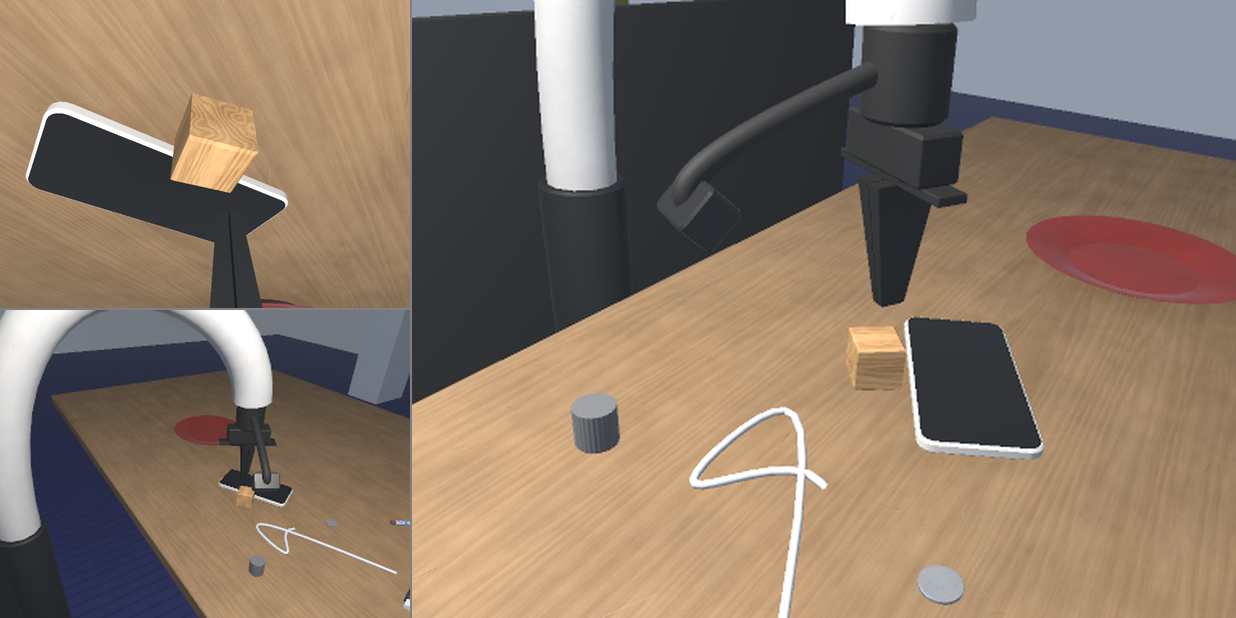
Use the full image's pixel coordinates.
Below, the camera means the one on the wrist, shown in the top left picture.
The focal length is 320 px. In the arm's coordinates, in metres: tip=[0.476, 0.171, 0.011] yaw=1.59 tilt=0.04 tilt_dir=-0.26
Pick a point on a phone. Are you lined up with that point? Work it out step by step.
Phone: pixel (135, 175)
Going straight down, the gripper lands at: (225, 183)
Gap right in the image ≈ -0.053 m
Gap up in the image ≈ -0.025 m, ignoring height (the point only appears above the landing spot because of the viewpoint)
Image right, in the arm's axes = (cos(yaw), sin(yaw)) = (cos(1.59), sin(1.59)) = (-0.019, 1.000)
Image up, in the arm's axes = (-sin(yaw), cos(yaw)) = (-1.000, -0.019)
Move = gap right × image right + gap up × image up = -0.053 × (-0.019, 1.000) + (-0.025) × (-1.000, -0.019) = (0.026, -0.053) m
New position = tip + move = (0.476, 0.171) + (0.026, -0.053) = (0.502, 0.118) m
Length of the move = √(0.026² + (-0.053)²) = 0.059 m
Lined up (within 0.02 m)? 0.059 ≥ 0.02, so no
